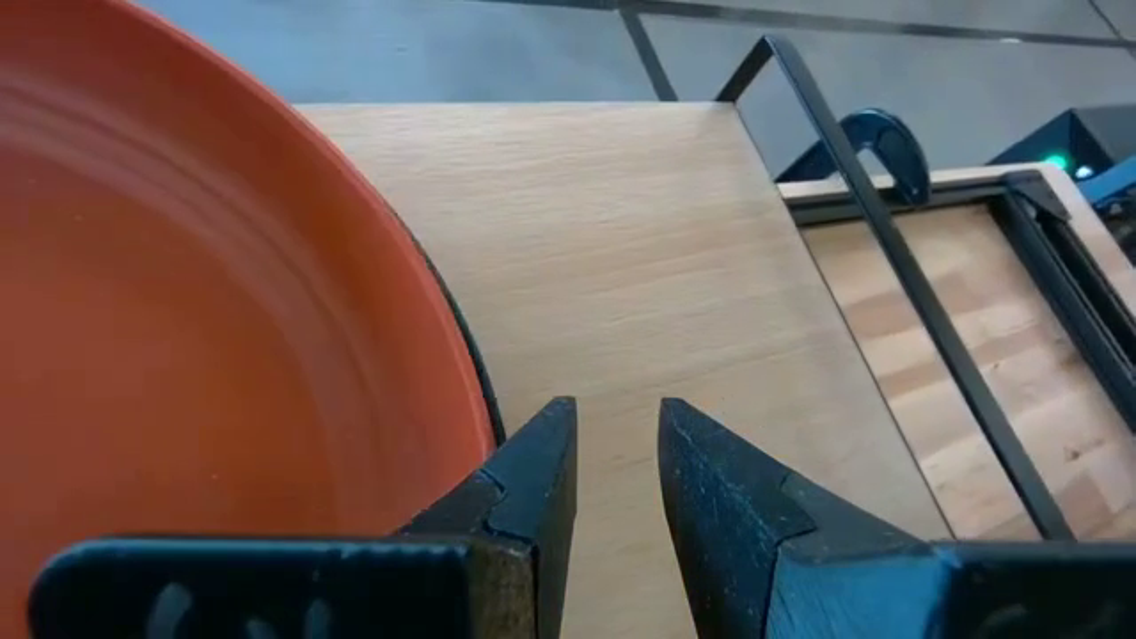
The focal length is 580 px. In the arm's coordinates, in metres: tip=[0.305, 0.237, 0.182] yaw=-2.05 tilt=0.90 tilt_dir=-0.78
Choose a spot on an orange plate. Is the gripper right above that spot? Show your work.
Orange plate: at (178, 338)
Going straight down, the gripper lands at: (550, 478)
Gap right in the picture: about -0.090 m
Gap up in the picture: about 0.024 m
Picture right, in the arm's axes = (cos(yaw), sin(yaw)) = (cos(-2.05), sin(-2.05)) = (-0.461, -0.887)
Picture up, in the arm's axes = (-sin(yaw), cos(yaw)) = (0.887, -0.461)
Move = gap right * picture right + gap up * picture up = -0.090 * (-0.461, -0.887) + 0.024 * (0.887, -0.461) = (0.063, 0.069) m
New position = tip + move = (0.305, 0.237) + (0.063, 0.069) = (0.368, 0.306) m
Length of the move = sqrt(0.063^2 + 0.069^2) = 0.093 m
Lined up (within 0.02 m)? 0.093 >= 0.02, so no
